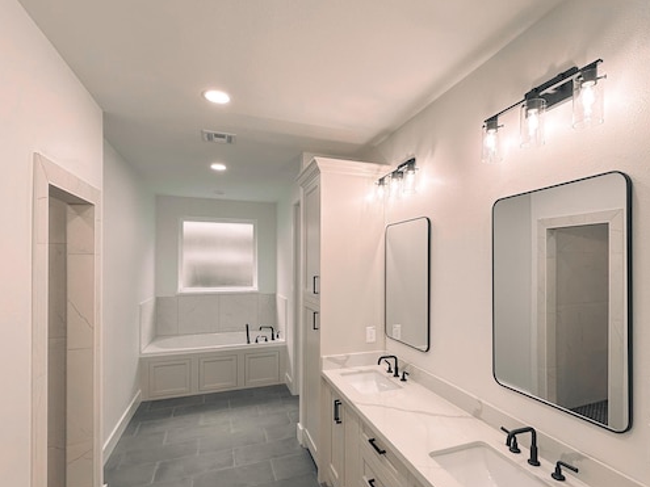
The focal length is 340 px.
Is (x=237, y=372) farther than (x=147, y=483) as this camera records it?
Yes

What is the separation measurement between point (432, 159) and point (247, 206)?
4065 millimetres

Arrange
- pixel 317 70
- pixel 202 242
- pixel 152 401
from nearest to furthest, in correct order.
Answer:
1. pixel 317 70
2. pixel 152 401
3. pixel 202 242

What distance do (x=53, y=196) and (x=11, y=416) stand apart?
1323 millimetres

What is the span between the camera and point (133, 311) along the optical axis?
12.9ft

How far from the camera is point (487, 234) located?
1.68 m

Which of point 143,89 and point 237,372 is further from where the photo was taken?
point 237,372

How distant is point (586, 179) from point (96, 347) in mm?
2794

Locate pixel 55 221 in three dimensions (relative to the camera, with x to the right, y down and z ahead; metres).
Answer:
(-1.66, -0.12, 2.30)

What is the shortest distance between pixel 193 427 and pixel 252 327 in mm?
2123

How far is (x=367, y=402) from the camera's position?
1894mm

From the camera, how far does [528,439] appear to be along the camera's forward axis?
1366mm

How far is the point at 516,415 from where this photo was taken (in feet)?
4.70

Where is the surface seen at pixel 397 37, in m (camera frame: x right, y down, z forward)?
(0.33, -0.92, 1.61)

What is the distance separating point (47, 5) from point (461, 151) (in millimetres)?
1938

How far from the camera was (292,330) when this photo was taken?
14.2ft

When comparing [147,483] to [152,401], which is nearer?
[147,483]

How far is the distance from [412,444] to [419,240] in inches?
48.8

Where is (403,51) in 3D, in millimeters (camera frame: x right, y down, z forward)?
(388, -910, 1707)

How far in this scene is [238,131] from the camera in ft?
9.13

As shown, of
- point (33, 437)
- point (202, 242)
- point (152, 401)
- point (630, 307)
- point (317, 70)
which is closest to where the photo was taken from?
point (630, 307)

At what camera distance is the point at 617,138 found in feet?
3.70

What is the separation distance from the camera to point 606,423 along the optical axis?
106 centimetres
